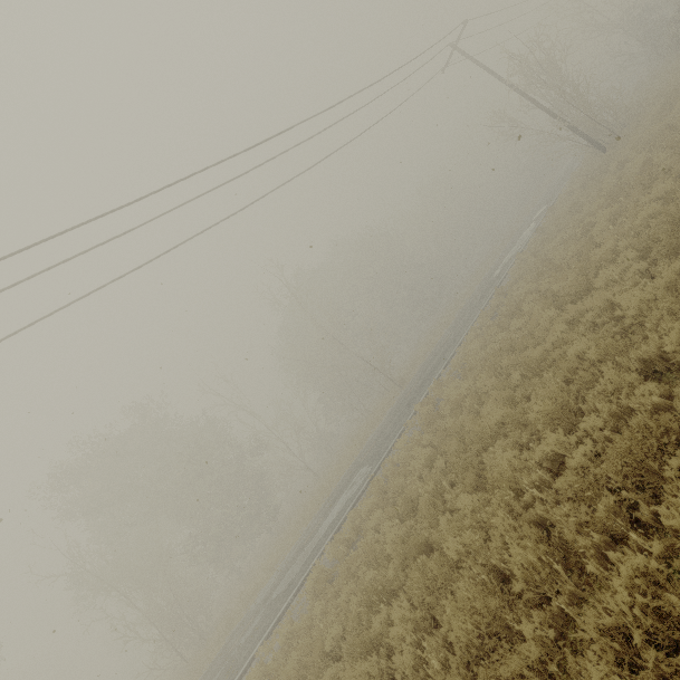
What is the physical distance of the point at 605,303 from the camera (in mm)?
7744

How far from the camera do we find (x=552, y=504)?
208 inches

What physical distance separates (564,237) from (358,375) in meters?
21.4

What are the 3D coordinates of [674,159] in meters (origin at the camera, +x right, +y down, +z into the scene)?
(10.21, -5.51, 10.77)

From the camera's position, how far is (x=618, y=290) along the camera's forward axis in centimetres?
756

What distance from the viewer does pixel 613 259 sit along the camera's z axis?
30.7ft

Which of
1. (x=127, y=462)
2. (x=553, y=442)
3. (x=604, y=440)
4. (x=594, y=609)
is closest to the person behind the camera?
(x=594, y=609)

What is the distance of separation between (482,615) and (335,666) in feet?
13.7

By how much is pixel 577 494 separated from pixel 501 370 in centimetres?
653

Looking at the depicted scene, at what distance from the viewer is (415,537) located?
777 centimetres

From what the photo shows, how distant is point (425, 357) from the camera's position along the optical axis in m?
29.2

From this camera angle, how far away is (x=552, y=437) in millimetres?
5852

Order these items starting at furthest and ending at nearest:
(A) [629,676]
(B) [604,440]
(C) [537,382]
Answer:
(C) [537,382] → (B) [604,440] → (A) [629,676]

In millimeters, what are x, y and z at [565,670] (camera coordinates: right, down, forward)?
(2407, 3517, 3786)

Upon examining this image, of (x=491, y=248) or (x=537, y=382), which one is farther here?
(x=491, y=248)

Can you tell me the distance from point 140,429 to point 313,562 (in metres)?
23.6

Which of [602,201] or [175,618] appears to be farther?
[175,618]

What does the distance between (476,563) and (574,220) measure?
50.1ft

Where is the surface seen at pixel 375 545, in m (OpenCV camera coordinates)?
(0.94, 5.32, 9.26)

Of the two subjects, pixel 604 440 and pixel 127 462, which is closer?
pixel 604 440

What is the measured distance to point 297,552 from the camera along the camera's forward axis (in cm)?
1769
